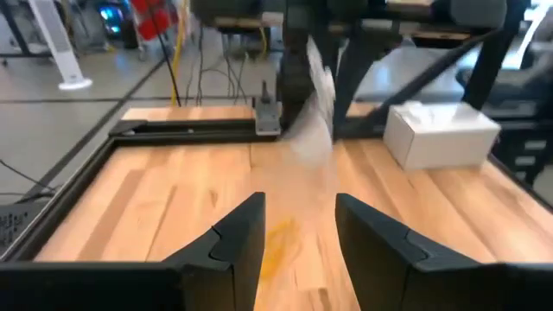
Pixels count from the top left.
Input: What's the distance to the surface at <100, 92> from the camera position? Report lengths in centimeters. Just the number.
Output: 268.3
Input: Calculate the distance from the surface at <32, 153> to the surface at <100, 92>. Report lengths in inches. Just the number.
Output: 41.7
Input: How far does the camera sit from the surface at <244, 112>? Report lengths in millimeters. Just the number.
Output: 669
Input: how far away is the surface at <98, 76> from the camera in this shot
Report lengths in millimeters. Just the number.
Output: 3053
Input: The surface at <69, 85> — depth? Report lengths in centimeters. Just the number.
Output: 279.8
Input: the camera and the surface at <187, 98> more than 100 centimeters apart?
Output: yes
